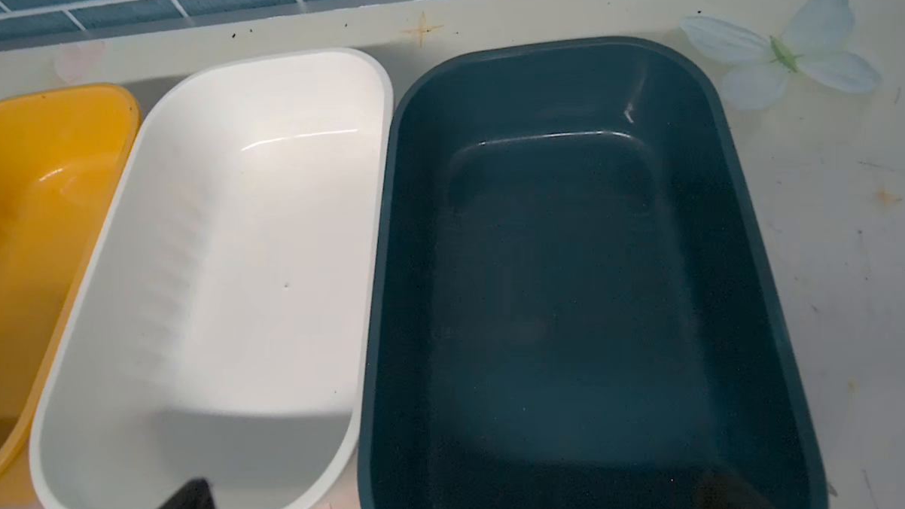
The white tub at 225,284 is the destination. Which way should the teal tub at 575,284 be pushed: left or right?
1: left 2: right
1
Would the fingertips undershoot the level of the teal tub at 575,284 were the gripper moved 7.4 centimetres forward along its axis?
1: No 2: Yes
2
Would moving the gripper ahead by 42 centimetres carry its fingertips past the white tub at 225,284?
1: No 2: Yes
2
